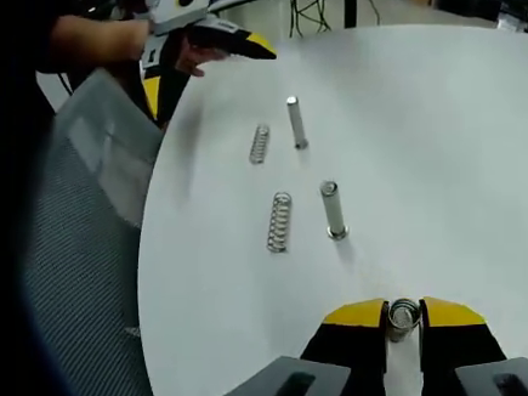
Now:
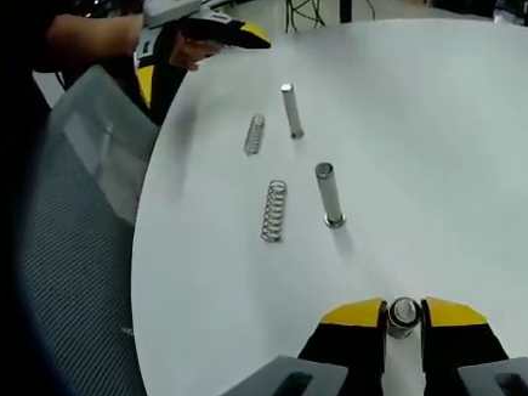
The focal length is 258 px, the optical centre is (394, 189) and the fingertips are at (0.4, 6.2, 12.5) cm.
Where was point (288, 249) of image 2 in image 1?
[292, 259]
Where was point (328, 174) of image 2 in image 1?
[332, 192]
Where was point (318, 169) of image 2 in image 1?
[323, 187]
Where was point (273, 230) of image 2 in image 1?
[278, 241]
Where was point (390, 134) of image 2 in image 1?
[392, 145]
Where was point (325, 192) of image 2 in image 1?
[329, 207]
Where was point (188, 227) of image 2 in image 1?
[194, 234]
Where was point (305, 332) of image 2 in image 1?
[307, 333]
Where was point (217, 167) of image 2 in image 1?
[223, 174]
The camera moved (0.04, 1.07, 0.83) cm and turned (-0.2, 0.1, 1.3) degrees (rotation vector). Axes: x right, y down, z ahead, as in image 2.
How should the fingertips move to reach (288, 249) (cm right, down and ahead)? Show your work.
Same point in image 1: (292, 259)
Lens distortion: too large to triangulate
Depth by eye ≈ 17.8 cm
Right of the camera ≈ -7.9 cm
Down from the camera ≈ 4.5 cm
Offset = (right, down, depth) − fingertips = (-7.9, 4.5, 17.8) − (0.4, 6.2, 12.5) = (-8.3, -1.7, 5.3) cm
Would the fingertips close on that exact spot? no
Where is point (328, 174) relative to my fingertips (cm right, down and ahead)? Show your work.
Same point in image 1: (332, 192)
Lens distortion: small
With the camera's turn undone = (332, 192) rotated by (0.2, -0.1, -1.3) degrees = (332, 193)
Parallax in y = 193 − 174 = 19 px
Pixels from centre = 193 − 189 = 4 px
Depth = (focal length × move down − pixels from centre × move ahead) ÷ parallax = (258 × 1.07 − 4 × 0.83) ÷ 19 = (276.06 − 3.32) ÷ 19 = 272.74 ÷ 19 = 14.4 cm
Right of the camera = (x − centre x) × depth ÷ focal length = (328 − 394) × 14.4 ÷ 258 = -3.7 cm
Down from the camera = (y − centre y) × depth ÷ focal length = (174 − 189) × 14.4 ÷ 258 = -0.8 cm
Offset = (right, down, depth) − fingertips = (-3.7, -0.8, 14.4) − (0.4, 6.2, 12.5) = (-4.1, -7.0, 1.9) cm
Would the fingertips close on that exact spot? no
